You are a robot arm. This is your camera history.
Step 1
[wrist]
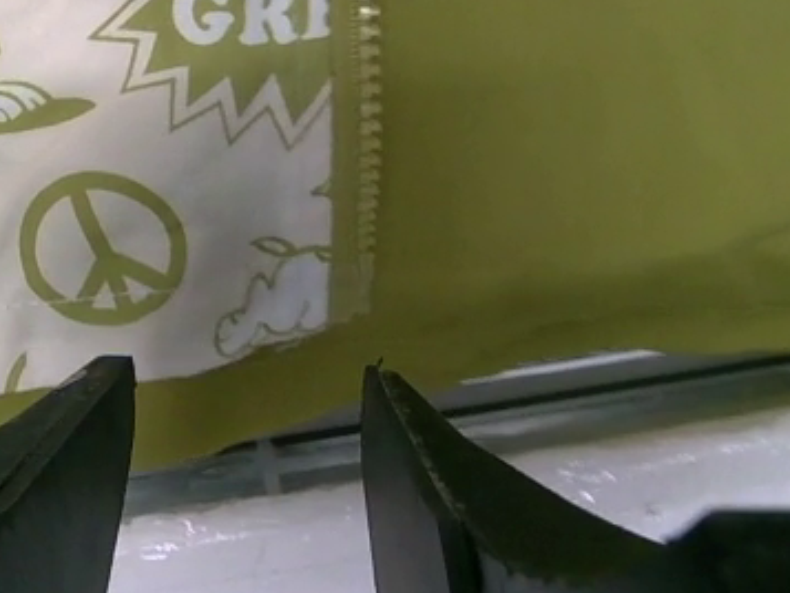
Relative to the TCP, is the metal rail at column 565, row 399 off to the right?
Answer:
Yes.
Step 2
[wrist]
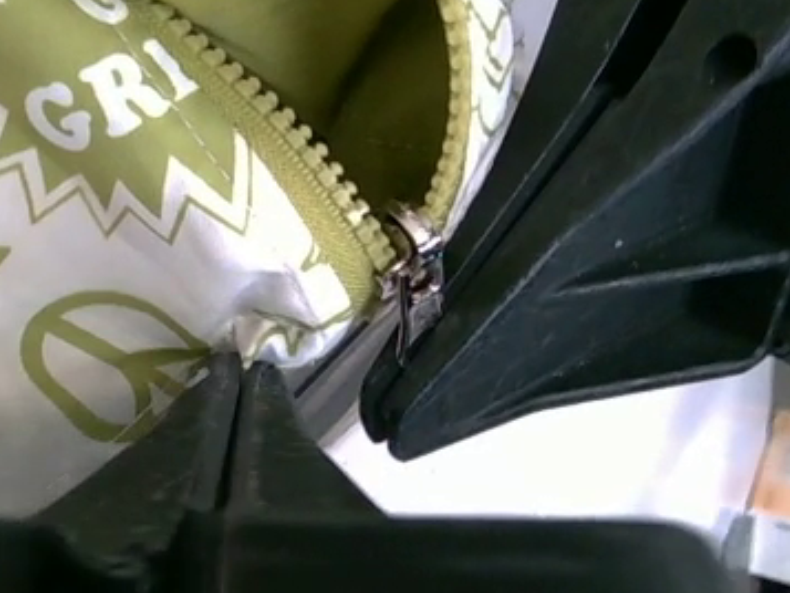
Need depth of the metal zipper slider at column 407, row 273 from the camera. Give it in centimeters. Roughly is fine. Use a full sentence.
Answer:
From the lens, the metal zipper slider at column 407, row 273 is about 14 centimeters away.
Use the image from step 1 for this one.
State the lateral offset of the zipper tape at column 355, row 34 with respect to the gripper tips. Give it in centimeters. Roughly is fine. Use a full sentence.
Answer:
The side-to-side move that centers the gripper on the zipper tape at column 355, row 34 is 2 centimeters right.
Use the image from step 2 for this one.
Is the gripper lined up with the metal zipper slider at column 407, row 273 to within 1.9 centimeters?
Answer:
No.
